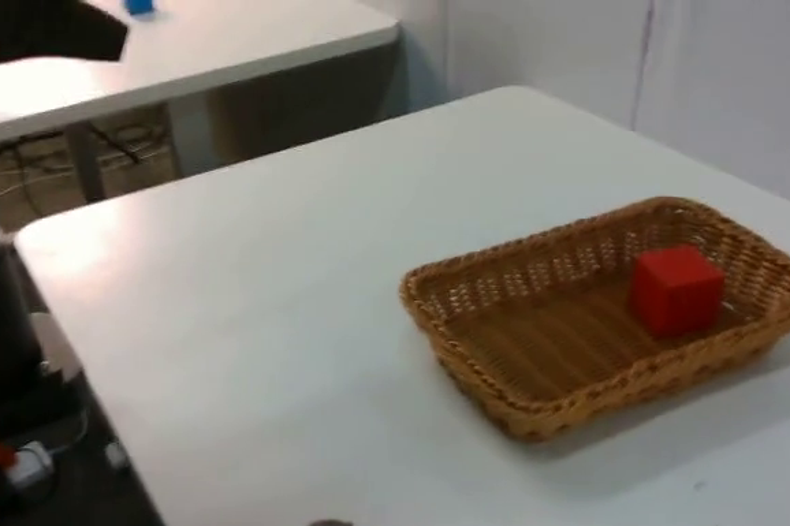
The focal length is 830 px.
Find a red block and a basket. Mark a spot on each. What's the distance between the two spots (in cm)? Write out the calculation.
Red block: pixel (675, 293), depth ≈ 64.5 cm
Basket: pixel (526, 321), depth ≈ 70.2 cm
Gap in the image plane ≈ 10.6 cm
Depth gap = 70.2 − 64.5 = 5.7 cm
Straight-line distance = √(gap in the image plane² + depth gap²) = √(10.6² + 5.7²) = 12.0 cm
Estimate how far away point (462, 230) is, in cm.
85.9
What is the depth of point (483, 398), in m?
0.571
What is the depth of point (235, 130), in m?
2.137
